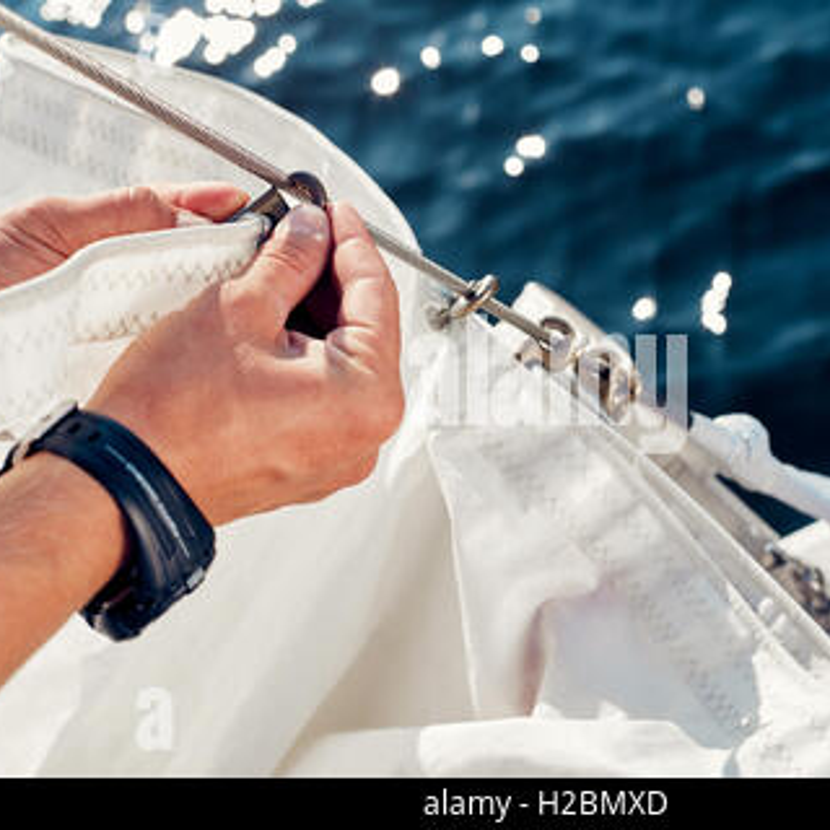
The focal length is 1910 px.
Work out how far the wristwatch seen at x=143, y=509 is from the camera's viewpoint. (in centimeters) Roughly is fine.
58 centimeters
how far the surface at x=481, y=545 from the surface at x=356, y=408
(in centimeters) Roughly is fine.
10 centimeters
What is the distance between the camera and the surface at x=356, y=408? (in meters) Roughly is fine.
0.63 meters
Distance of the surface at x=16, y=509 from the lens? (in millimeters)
567 millimeters
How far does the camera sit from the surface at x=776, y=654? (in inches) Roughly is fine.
26 inches
